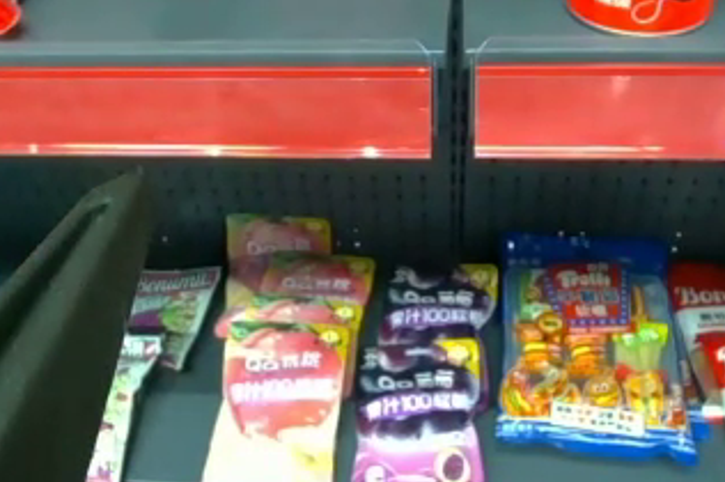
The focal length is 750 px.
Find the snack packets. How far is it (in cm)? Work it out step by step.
Pixel: (416, 384)
Endpoints: (357, 381), (488, 389)
Size in pixels = √((488 − 357)² + (389 − 381)²) = 131 px
Real size ≈ 11.8 cm
Depth = focal length × real size ÷ size in pixels = 750 × 11.8 ÷ 131 = 67.6 cm
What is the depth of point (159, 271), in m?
0.80
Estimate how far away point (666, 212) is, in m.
0.76
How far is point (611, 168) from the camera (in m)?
0.72
